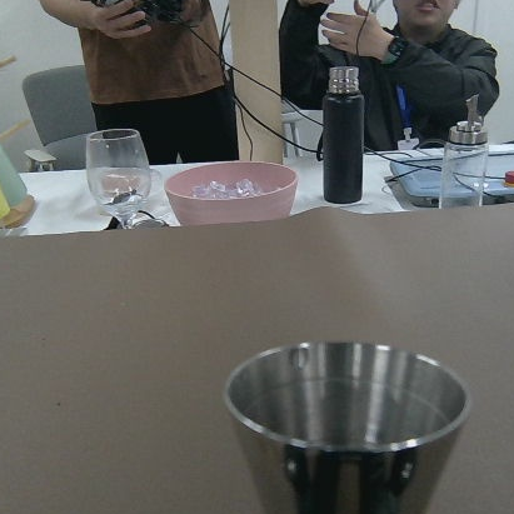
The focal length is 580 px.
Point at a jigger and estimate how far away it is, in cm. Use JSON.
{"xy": [347, 427], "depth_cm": 17.1}
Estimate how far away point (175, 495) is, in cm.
30.5
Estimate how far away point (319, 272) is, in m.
0.543
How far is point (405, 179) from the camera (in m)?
1.053
